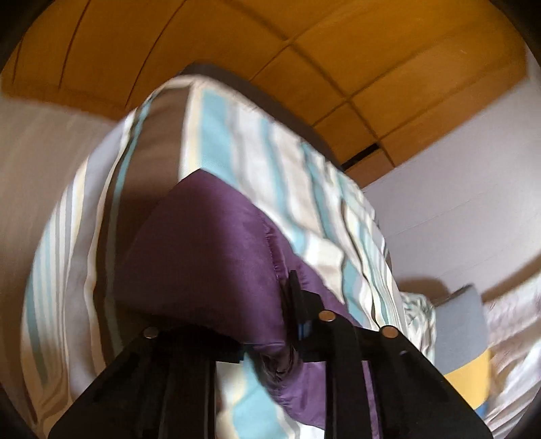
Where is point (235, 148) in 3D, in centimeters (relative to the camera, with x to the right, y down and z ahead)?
(-4.5, -9.8, 24.8)

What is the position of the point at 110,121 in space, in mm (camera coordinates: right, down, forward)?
(-771, -502, 684)

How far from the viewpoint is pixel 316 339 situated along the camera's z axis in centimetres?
7.2

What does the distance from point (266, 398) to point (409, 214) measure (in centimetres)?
148.9

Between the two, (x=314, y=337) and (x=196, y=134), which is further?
(x=196, y=134)

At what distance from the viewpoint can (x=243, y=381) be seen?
4.67 inches

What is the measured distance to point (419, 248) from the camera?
1131mm

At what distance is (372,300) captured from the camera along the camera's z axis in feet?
1.07

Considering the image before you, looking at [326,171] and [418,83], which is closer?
[326,171]

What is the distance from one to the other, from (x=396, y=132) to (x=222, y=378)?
4.546 ft

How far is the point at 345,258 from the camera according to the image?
32.0 centimetres

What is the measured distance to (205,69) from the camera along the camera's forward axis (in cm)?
36.6

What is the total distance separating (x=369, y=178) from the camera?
1.43 meters

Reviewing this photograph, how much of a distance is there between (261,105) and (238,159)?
0.920ft

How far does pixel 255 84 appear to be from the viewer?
0.69 metres

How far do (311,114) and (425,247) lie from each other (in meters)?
1.08

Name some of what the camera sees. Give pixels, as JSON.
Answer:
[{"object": "jacket", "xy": [210, 243]}]

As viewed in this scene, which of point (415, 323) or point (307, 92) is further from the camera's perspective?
point (307, 92)
